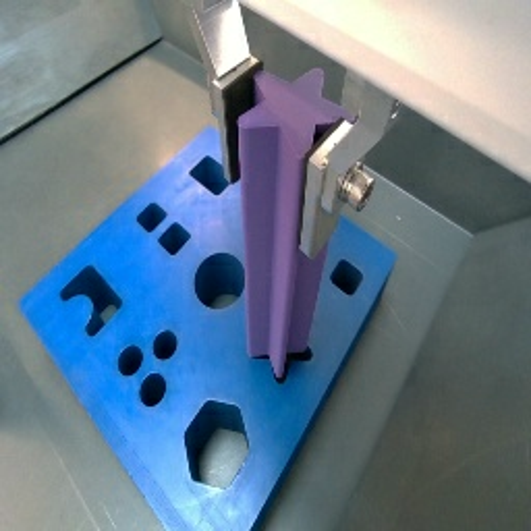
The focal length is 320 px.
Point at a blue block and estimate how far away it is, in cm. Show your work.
Location: (133, 320)
Edge pixels: (76, 251), (315, 413)
Apparent size = sqrt((315 - 76)^2 + (413 - 251)^2) = 289 px
True size ≈ 22.7 cm
Distance = focal length * true size / apparent size = 320 * 22.7 / 289 = 25.1 cm
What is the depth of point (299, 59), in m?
0.404
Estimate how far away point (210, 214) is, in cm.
30.2
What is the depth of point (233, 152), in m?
0.140
